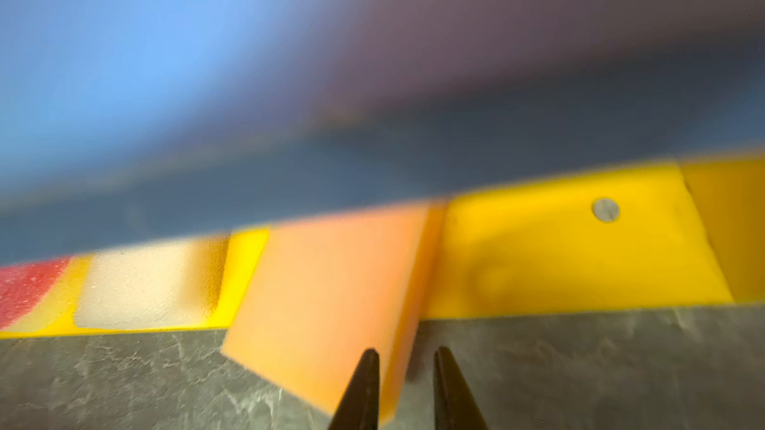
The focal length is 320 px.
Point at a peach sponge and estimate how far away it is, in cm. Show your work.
Location: (331, 294)
Opposite edges: (256, 268), (420, 317)
Span in the image = √((420 − 256)² + (317 − 268)²) = 171 px
Actual span ≈ 7.2 cm
Distance = focal length × actual span ÷ span in the image = 320 × 7.2 ÷ 171 = 13.5 cm
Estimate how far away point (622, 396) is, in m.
0.118
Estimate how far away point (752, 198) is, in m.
0.096
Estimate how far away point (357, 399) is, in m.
0.073
